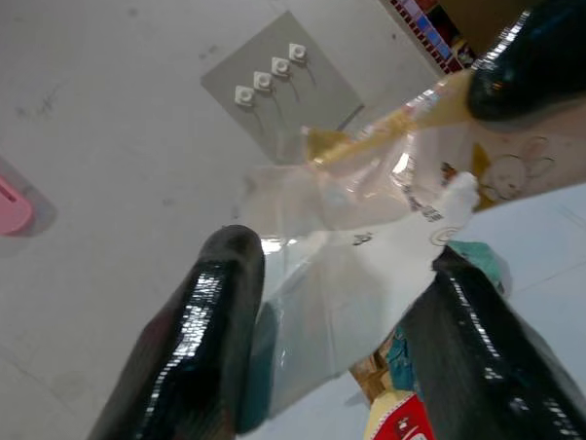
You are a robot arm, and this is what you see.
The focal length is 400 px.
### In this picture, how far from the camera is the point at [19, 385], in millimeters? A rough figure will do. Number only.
697

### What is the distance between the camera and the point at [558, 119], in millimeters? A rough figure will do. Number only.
127

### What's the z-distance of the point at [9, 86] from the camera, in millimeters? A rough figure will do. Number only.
812

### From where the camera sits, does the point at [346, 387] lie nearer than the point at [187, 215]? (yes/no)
yes

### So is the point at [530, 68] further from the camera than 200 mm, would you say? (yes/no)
no

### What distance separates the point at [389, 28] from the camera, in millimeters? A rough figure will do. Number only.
1056

